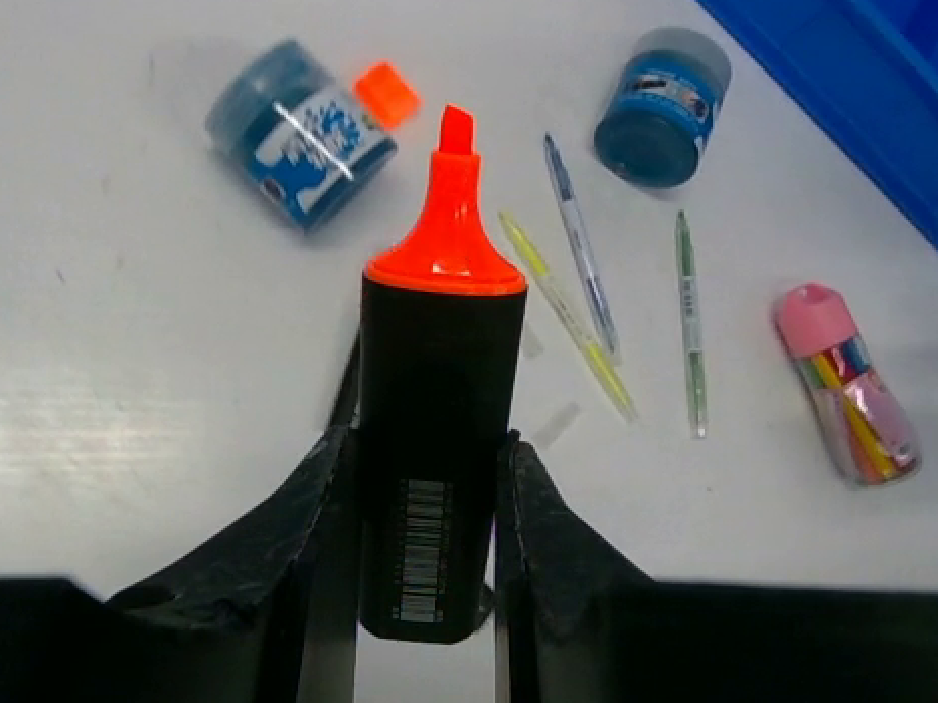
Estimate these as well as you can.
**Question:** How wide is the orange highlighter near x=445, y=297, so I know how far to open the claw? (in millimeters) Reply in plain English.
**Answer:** It's about 26 millimetres across.

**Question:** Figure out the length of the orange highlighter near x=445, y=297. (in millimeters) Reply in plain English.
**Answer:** I'd put the orange highlighter near x=445, y=297 at 96 millimetres.

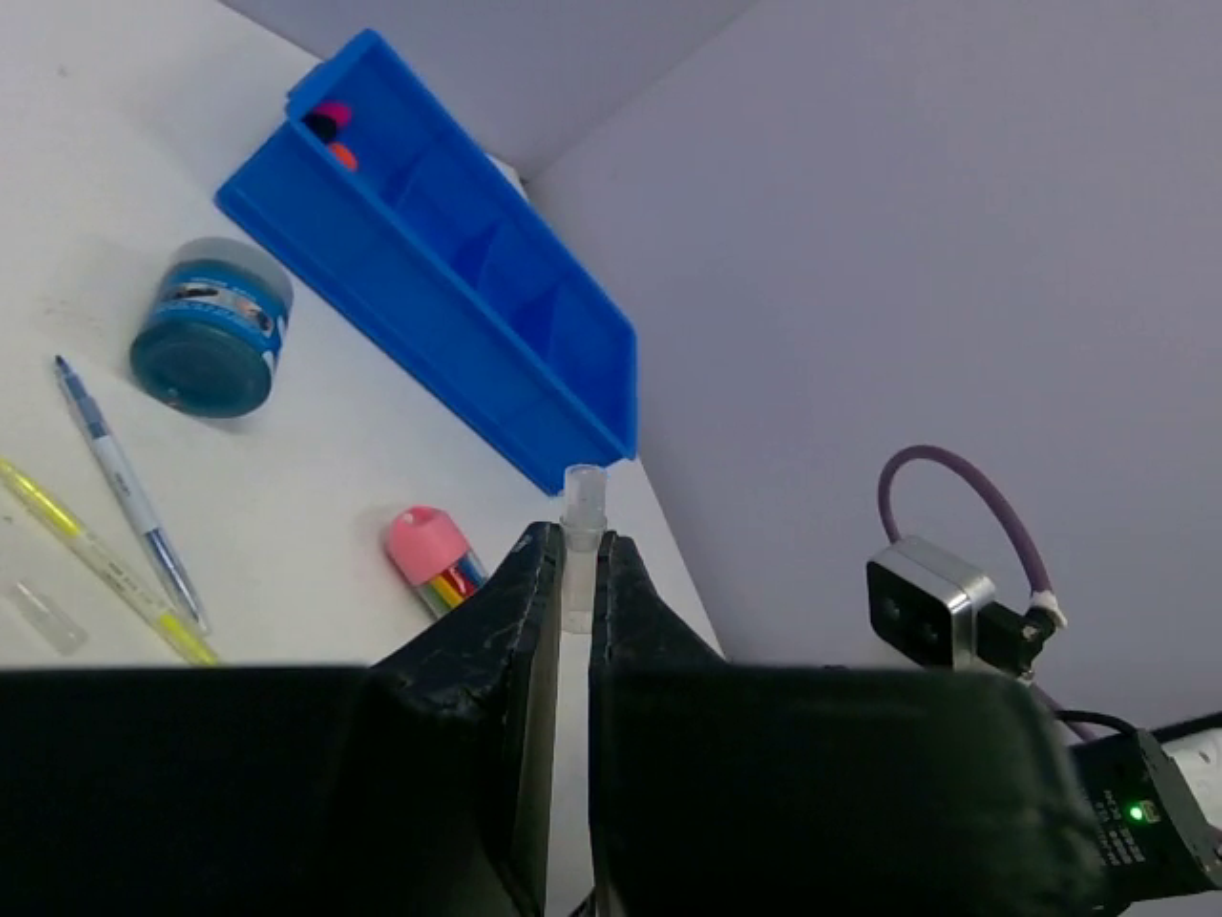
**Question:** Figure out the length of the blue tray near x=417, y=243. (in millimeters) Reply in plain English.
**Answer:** I'd put the blue tray near x=417, y=243 at 335 millimetres.

